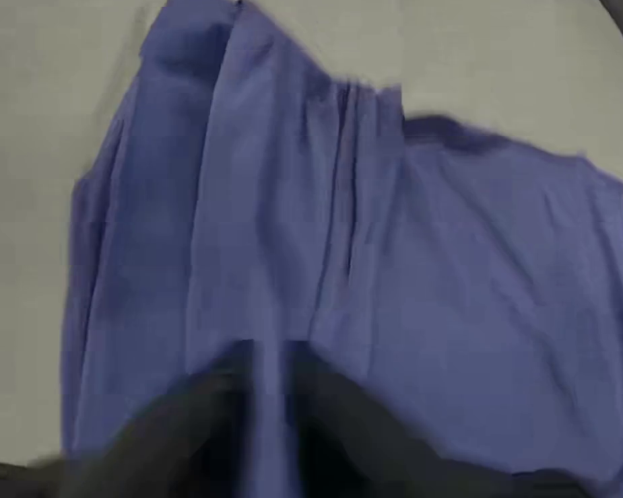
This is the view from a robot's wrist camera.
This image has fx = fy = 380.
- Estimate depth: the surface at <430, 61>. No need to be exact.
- 32 centimeters, roughly.
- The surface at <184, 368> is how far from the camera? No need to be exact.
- Looks like 16 centimeters.
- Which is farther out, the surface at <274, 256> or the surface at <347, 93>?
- Farther: the surface at <347, 93>
